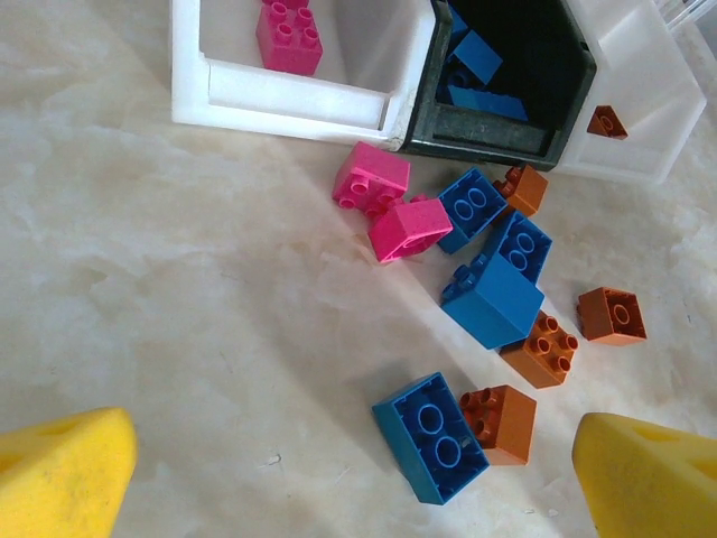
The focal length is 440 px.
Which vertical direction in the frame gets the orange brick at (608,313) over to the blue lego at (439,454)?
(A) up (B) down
(B)
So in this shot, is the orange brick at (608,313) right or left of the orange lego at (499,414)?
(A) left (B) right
(B)
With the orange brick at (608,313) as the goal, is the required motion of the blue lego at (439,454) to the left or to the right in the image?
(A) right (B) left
(A)
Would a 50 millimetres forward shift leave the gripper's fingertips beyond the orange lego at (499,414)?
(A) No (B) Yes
(A)
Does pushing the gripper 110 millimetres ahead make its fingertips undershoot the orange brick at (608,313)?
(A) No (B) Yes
(B)
